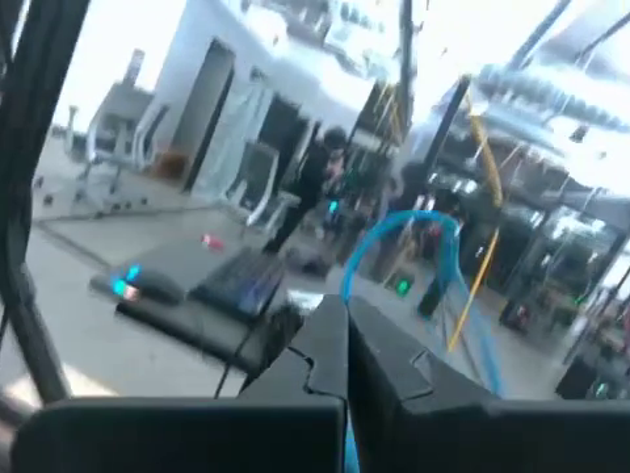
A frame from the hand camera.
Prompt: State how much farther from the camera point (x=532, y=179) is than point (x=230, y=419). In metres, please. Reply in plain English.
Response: 4.45 metres more distance.

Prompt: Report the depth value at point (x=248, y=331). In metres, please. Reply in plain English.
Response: Roughly 0.88 metres from the viewpoint.

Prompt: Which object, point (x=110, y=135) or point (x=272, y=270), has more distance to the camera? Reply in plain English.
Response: Point (x=110, y=135) is deeper.

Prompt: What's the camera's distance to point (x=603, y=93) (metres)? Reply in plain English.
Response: Roughly 4.20 metres from the viewpoint.

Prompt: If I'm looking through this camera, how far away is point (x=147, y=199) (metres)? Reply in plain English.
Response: Its depth is about 4.07 metres.

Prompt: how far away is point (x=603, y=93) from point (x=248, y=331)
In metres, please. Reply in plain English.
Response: Around 4.74 metres.

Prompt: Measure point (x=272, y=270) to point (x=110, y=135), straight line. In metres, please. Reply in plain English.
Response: Roughly 3.54 metres in a straight line.

